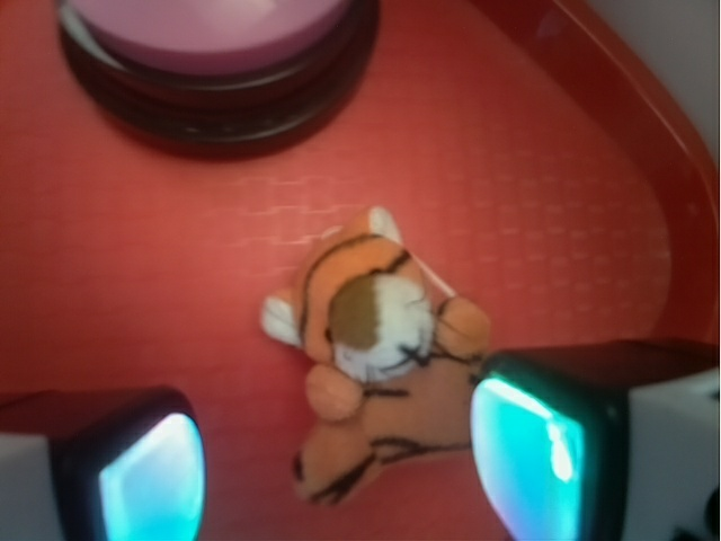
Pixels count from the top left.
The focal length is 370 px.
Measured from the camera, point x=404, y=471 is 101 millimetres away.
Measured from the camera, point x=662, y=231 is 119 millimetres away.
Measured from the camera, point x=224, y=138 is 94 millimetres away.
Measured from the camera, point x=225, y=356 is 97 millimetres away.
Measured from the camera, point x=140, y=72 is 79 millimetres away.
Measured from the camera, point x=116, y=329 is 93 millimetres away.
